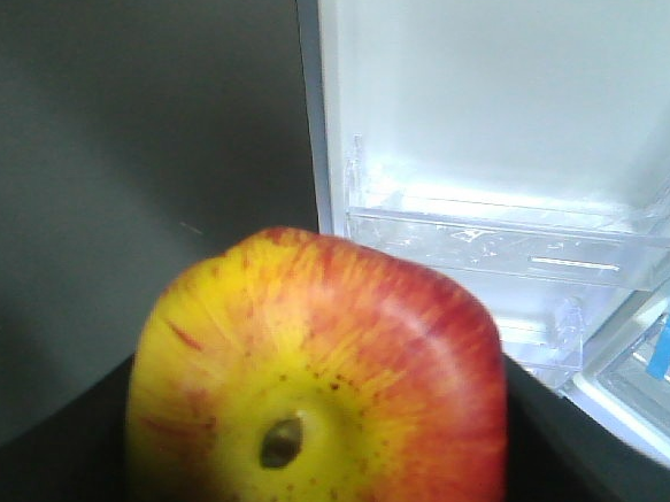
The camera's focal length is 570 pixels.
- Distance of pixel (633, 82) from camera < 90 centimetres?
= yes
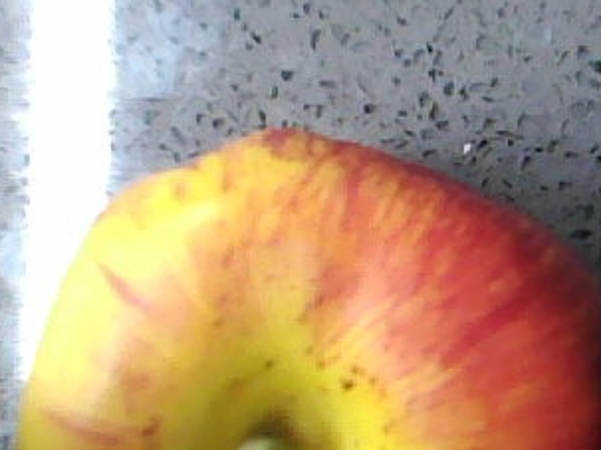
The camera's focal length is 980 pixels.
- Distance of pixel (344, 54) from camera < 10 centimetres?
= no
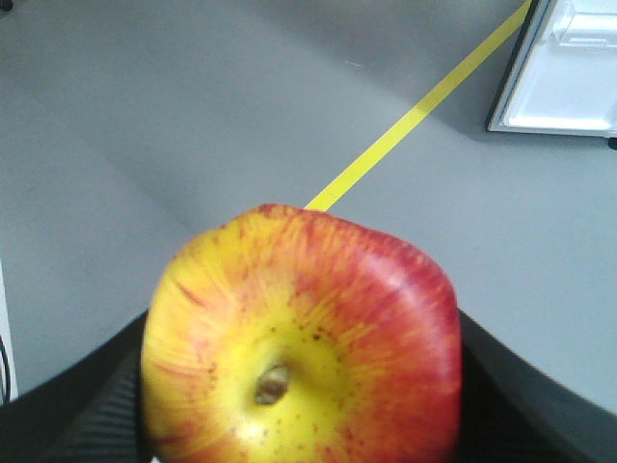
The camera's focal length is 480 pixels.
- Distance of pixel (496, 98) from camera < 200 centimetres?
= yes
